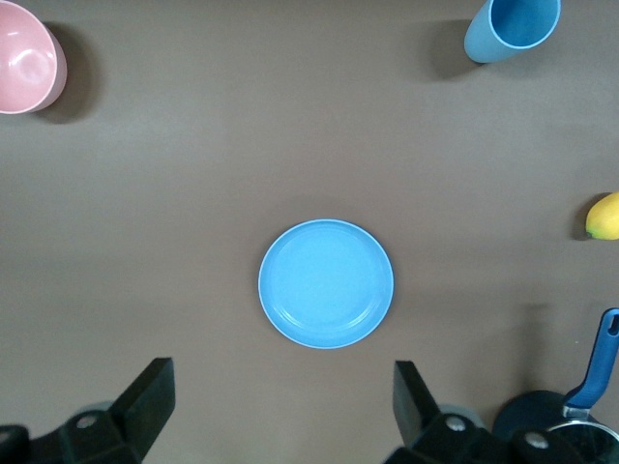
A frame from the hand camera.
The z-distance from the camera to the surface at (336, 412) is 0.610 m.
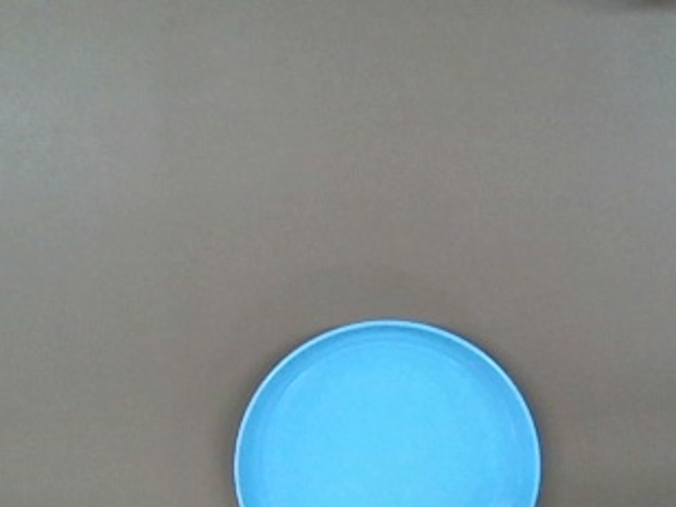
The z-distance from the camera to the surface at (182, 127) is 0.552 m.
